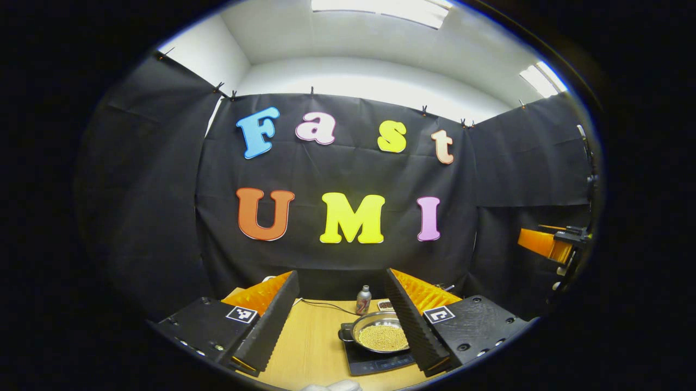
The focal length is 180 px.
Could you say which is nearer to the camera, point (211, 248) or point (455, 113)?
point (211, 248)

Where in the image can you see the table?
(315,347)

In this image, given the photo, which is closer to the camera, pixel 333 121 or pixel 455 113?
pixel 333 121

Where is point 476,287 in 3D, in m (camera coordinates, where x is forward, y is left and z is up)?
(0.770, -0.871, -0.676)

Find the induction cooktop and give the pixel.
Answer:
[375, 363]

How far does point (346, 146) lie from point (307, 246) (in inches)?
25.17

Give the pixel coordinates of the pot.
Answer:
[379,332]

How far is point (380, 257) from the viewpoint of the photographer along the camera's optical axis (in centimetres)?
91.3

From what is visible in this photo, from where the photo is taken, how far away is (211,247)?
72.5 cm

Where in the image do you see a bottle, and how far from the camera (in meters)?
(362,300), 0.613 meters

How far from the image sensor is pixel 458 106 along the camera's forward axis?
109.7 centimetres

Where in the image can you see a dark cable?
(339,308)

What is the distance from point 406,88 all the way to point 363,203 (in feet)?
3.550

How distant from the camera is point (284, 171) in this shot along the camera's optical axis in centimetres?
84.7

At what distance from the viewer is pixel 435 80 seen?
1075 mm

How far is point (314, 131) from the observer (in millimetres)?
888

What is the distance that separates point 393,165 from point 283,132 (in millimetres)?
659

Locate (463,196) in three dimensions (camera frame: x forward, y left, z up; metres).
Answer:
(1.017, -0.815, 0.011)

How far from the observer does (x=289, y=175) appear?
851 millimetres

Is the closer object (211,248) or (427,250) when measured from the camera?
(211,248)

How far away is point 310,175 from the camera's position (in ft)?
2.859

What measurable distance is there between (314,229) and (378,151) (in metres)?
0.596
